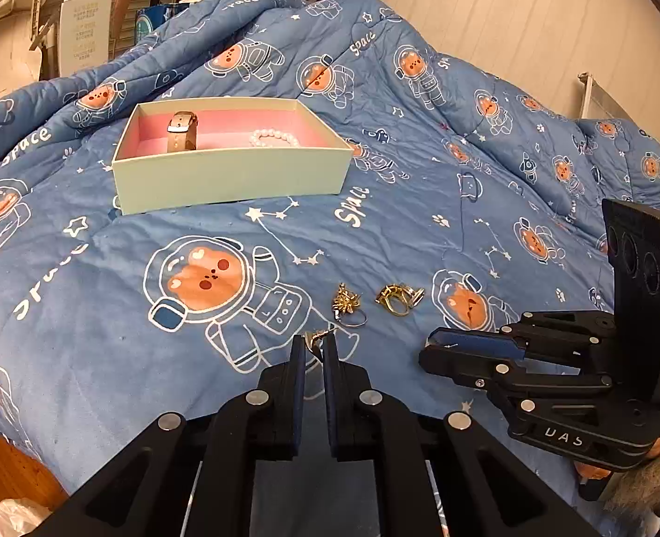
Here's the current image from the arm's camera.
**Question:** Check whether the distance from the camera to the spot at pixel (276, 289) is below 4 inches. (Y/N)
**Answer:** N

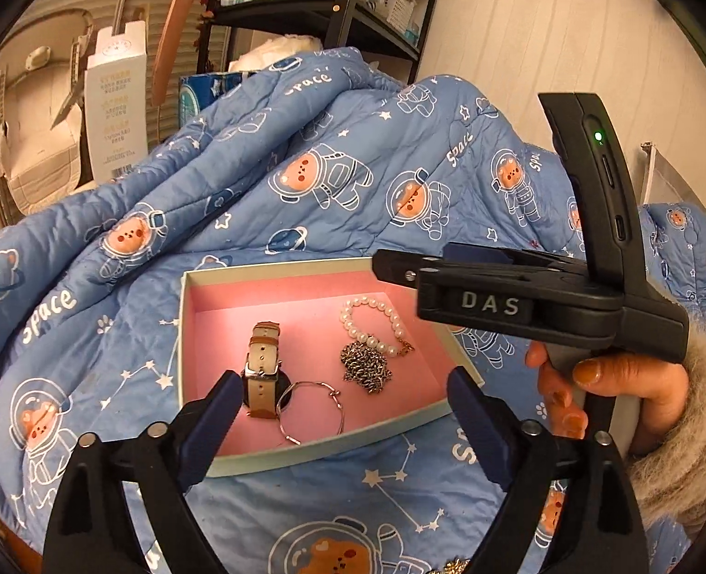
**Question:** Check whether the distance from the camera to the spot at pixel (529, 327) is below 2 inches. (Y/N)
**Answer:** N

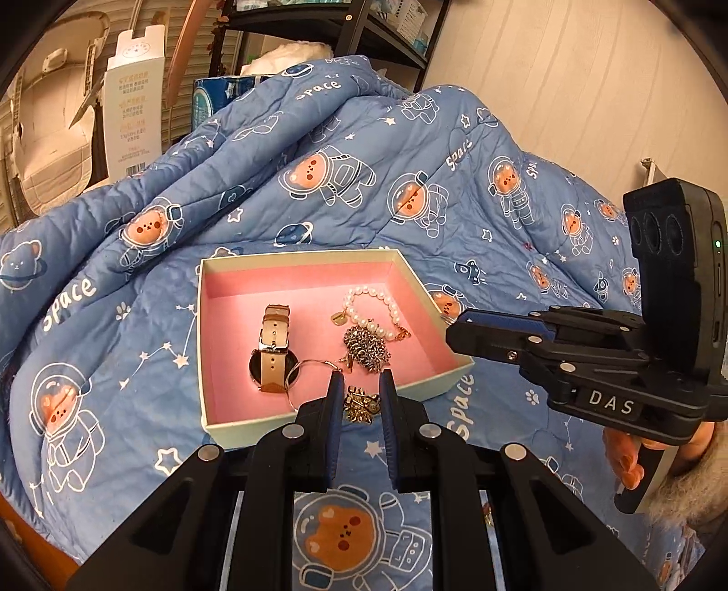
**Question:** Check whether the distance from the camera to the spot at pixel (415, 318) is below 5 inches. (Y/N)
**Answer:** N

